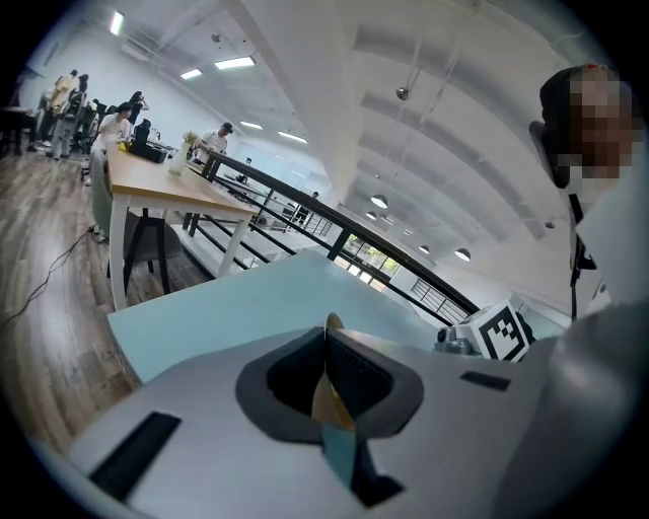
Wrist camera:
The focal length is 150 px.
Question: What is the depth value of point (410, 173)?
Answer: Measured from the camera, point (410, 173) is 410.0 cm away.

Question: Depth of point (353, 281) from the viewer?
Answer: The range from the camera to point (353, 281) is 71.6 cm.

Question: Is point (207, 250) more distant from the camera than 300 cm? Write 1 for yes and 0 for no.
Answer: 0

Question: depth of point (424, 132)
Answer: Along the camera's viewing axis, point (424, 132) is 254.2 cm out.

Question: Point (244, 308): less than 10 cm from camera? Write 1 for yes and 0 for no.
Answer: 0

